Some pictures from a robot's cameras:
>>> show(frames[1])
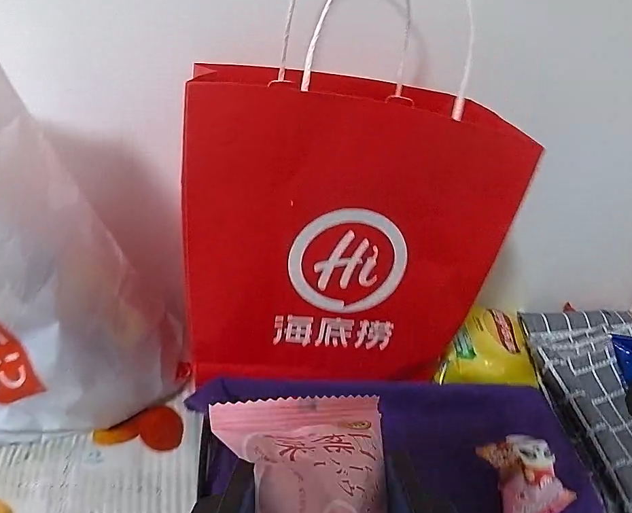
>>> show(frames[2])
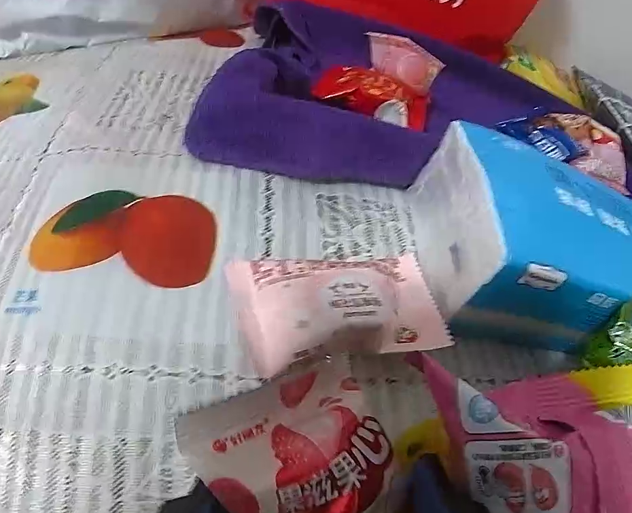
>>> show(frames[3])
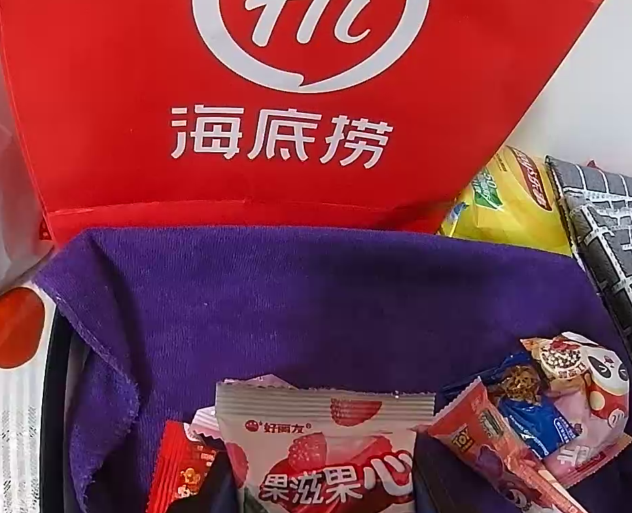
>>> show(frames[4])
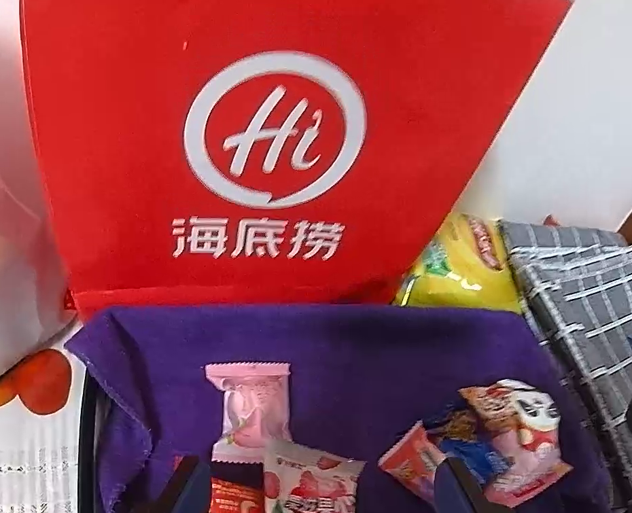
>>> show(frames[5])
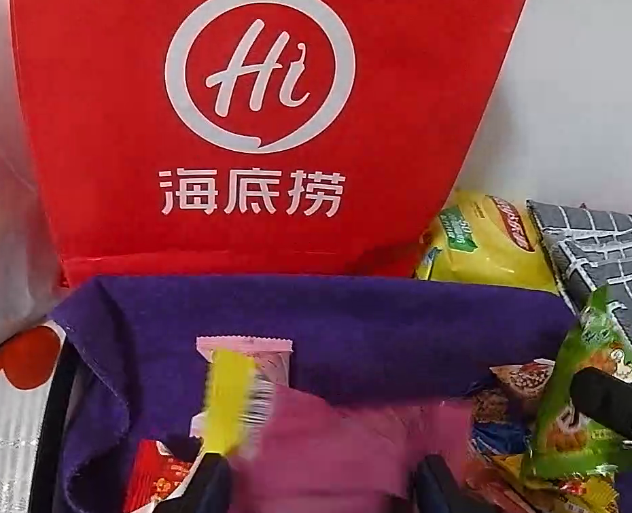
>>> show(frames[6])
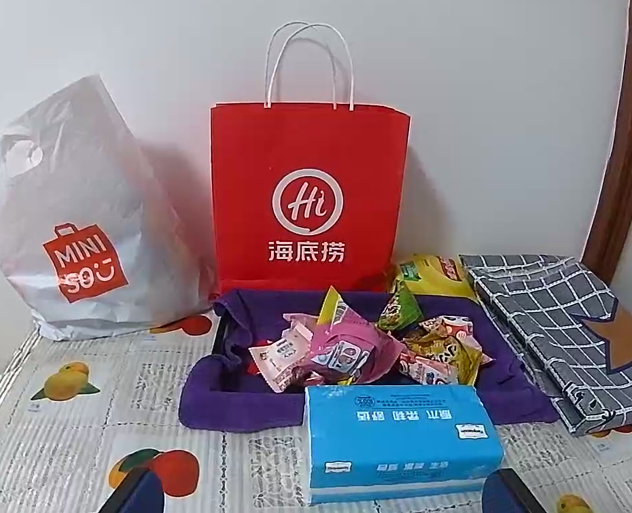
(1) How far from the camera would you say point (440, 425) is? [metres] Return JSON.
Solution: {"estimate_m": 0.295}
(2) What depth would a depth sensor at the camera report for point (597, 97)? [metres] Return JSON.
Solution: {"estimate_m": 0.585}
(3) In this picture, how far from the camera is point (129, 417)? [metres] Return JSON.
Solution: {"estimate_m": 0.360}
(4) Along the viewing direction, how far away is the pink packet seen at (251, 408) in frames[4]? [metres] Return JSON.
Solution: {"estimate_m": 0.223}
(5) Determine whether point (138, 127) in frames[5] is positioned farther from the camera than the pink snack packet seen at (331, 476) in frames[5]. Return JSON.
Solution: {"estimate": true}
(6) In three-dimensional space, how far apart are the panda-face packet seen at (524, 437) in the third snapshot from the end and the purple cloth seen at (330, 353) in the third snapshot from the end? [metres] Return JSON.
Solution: {"estimate_m": 0.142}
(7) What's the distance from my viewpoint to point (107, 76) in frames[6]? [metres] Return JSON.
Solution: {"estimate_m": 0.492}
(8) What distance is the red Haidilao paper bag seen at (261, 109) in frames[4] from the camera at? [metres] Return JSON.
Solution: {"estimate_m": 0.179}
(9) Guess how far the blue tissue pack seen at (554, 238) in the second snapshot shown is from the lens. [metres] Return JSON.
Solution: {"estimate_m": 0.138}
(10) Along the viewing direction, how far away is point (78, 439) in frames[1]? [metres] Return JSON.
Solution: {"estimate_m": 0.290}
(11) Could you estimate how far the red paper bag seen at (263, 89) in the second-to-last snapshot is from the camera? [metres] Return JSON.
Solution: {"estimate_m": 0.179}
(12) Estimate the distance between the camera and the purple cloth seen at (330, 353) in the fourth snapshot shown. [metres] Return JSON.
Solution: {"estimate_m": 0.281}
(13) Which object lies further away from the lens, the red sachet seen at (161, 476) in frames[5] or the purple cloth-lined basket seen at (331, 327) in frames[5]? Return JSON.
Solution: {"estimate": "purple cloth-lined basket"}
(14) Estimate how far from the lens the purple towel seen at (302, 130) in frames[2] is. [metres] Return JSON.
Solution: {"estimate_m": 0.192}
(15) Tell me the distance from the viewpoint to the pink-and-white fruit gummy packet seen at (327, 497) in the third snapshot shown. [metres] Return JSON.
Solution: {"estimate_m": 0.092}
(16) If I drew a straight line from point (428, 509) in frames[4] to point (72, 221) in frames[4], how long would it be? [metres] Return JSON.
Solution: {"estimate_m": 0.264}
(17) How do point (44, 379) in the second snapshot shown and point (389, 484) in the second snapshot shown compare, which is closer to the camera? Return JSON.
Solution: {"estimate": "point (389, 484) in the second snapshot shown"}
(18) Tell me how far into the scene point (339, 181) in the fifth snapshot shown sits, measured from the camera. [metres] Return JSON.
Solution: {"estimate_m": 0.216}
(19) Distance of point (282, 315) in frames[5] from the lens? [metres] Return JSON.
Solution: {"estimate_m": 0.246}
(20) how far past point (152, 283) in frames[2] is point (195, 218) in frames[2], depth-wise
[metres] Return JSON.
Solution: {"estimate_m": 0.026}
